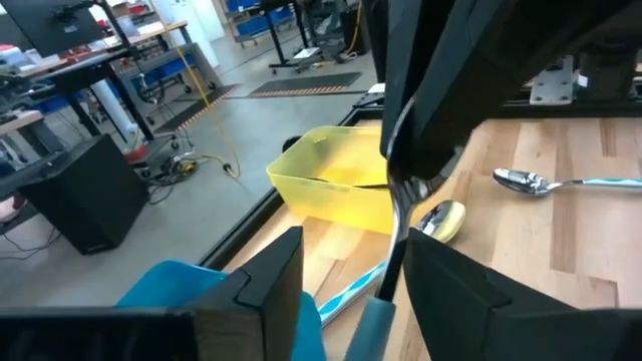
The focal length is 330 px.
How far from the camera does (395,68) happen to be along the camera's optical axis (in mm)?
94

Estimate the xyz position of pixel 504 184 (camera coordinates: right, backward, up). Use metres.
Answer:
(0.199, -0.357, -0.001)

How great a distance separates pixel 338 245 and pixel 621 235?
0.851 feet

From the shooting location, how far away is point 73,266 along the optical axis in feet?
6.635

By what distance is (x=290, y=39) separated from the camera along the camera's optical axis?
5.335 metres

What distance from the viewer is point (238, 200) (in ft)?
7.155

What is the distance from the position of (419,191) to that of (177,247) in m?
2.071

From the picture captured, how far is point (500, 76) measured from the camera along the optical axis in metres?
0.081

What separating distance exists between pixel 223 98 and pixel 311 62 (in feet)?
4.307

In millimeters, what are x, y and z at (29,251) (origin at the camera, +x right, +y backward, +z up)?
(-2102, -2296, -485)

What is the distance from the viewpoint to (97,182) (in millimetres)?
2068

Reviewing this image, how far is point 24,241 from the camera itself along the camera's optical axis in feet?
7.787

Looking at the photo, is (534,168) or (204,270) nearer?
(204,270)

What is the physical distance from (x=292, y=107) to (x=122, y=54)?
1.535 m

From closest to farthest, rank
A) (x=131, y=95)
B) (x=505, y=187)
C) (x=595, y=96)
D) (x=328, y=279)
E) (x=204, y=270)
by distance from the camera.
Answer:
(x=204, y=270) < (x=328, y=279) < (x=505, y=187) < (x=595, y=96) < (x=131, y=95)

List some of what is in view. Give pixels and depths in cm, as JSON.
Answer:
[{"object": "blue handle", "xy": [378, 320], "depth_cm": 8.4}]

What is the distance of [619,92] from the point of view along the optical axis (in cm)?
41.8

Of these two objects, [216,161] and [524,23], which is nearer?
[524,23]
